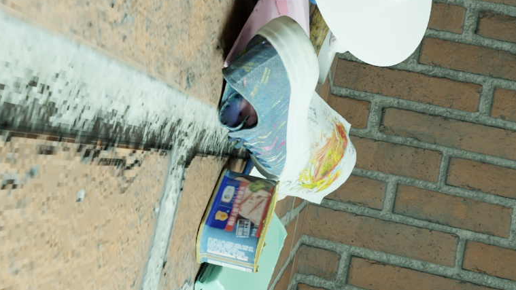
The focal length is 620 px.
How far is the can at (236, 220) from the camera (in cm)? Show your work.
Edge pixels: (248, 175), (223, 266)
True span across the view ≈ 9.3 cm
Span in the image = √((248 − 223)² + (266 − 175)²) = 94 px
Depth = focal length × true span ÷ span in the image = 620 × 9.3 ÷ 94 = 61.3 cm
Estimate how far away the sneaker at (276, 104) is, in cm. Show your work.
Edge pixels: (284, 15), (264, 175)
True span across the view ≈ 15.0 cm
Span in the image = √((284 − 264)² + (175 − 15)²) = 161 px
Depth = focal length × true span ÷ span in the image = 620 × 15.0 ÷ 161 = 57.8 cm
